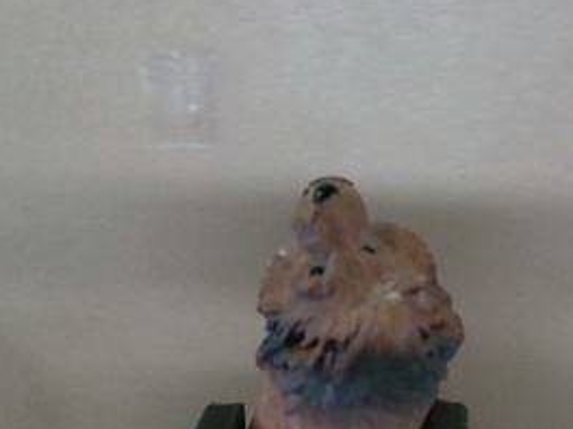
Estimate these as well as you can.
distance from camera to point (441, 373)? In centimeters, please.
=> Depth: 14.3cm.
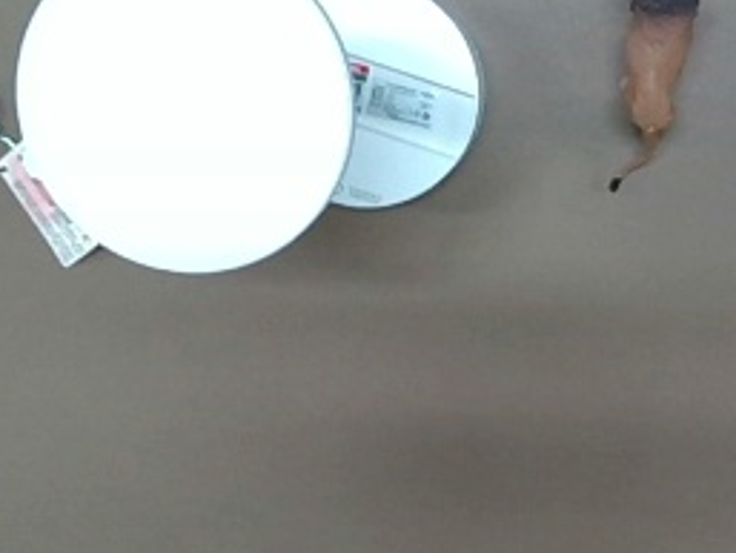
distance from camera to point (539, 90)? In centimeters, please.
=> Depth: 58.4cm.
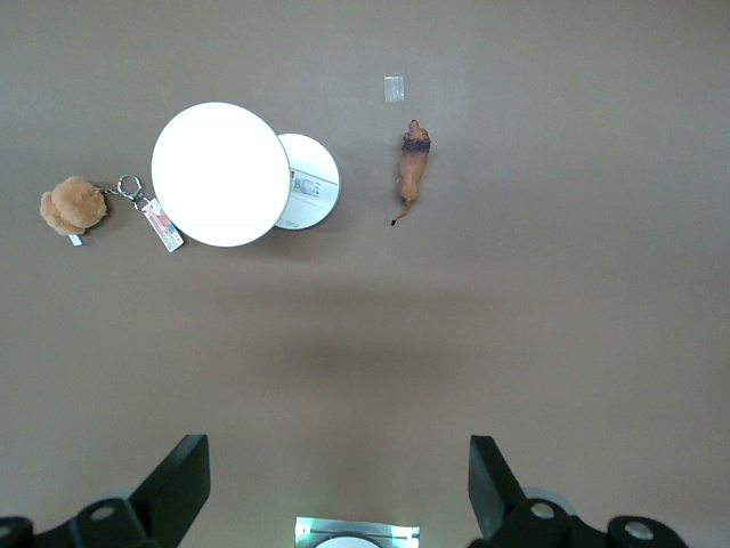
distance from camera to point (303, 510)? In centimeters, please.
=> Depth: 68.8cm.
